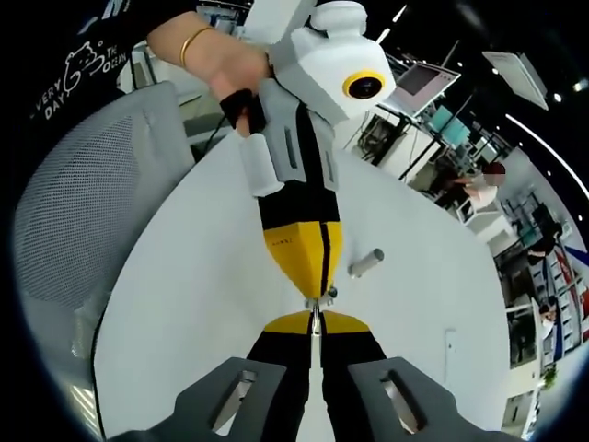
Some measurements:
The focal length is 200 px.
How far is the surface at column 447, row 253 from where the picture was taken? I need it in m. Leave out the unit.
0.442

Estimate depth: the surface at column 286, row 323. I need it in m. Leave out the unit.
0.090

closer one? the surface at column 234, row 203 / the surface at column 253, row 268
surface at column 253, row 268

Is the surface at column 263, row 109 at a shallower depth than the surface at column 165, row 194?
Yes

